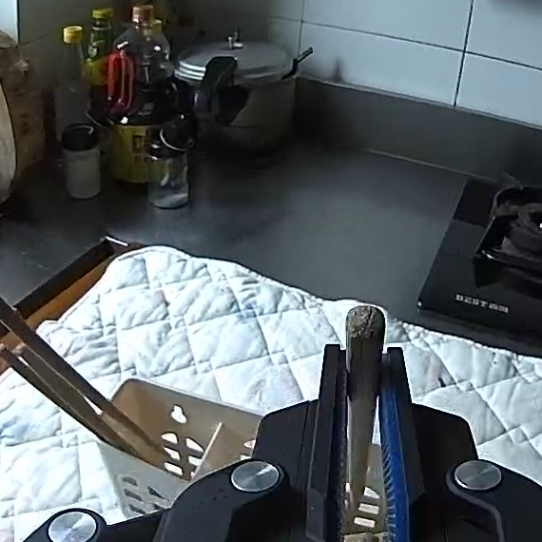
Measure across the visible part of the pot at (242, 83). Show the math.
Physical size ≈ 19.8 cm
Edges: (221, 147), (247, 41)
Apparent size = √((247 − 221)² + (147 − 41)²) = 109 px
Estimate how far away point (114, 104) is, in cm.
85.8
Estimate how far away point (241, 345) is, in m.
0.599
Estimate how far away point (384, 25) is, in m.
1.073
